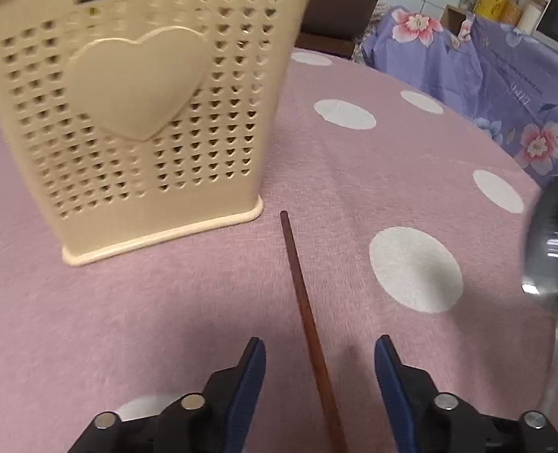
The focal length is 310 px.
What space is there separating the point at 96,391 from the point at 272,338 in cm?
9.4

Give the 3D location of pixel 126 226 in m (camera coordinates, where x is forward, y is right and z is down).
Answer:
(0.159, -0.086, -0.002)

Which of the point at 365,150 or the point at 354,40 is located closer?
the point at 365,150

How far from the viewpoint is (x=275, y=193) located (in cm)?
21.6

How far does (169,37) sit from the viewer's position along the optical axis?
95 mm

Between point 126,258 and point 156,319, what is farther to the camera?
point 126,258

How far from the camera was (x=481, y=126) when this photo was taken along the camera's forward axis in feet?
2.503

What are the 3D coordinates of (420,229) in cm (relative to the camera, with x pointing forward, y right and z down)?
(21.3, 10.5, 0.1)

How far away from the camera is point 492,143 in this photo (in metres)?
0.370

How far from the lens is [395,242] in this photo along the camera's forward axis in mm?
200

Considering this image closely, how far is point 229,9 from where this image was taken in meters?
0.095

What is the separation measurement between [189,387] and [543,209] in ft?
0.558

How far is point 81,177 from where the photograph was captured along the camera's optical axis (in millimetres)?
122

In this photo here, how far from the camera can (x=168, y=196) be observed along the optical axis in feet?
0.511

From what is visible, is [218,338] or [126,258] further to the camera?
[126,258]

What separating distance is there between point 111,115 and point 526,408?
27.1cm

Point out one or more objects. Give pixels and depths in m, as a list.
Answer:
- purple floral cloth [547, 93]: 0.530 m
- metal spoon [554, 269]: 0.082 m
- cream perforated utensil holder [119, 118]: 0.111 m

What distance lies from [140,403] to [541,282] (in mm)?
181
